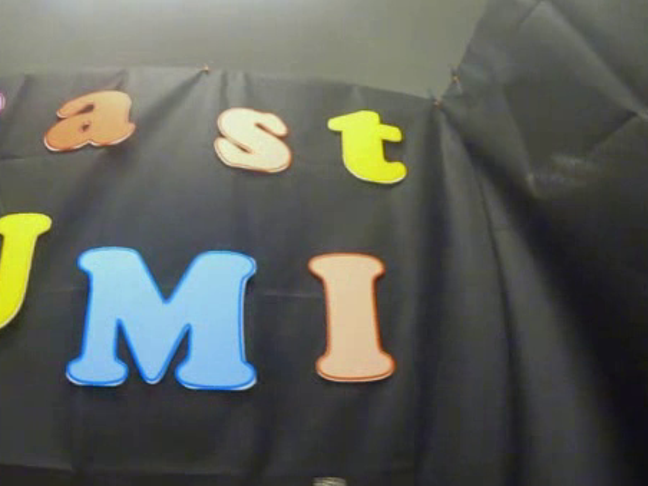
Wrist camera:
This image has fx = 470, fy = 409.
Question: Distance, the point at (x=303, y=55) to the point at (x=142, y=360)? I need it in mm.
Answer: 1122 millimetres

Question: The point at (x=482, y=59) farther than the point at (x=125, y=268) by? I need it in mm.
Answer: 137 millimetres

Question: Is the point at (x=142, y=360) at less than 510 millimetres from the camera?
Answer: no

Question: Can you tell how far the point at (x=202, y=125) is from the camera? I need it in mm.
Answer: 1047 millimetres

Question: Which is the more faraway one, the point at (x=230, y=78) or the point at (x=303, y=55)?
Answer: the point at (x=303, y=55)

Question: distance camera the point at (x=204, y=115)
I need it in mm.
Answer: 1065 millimetres

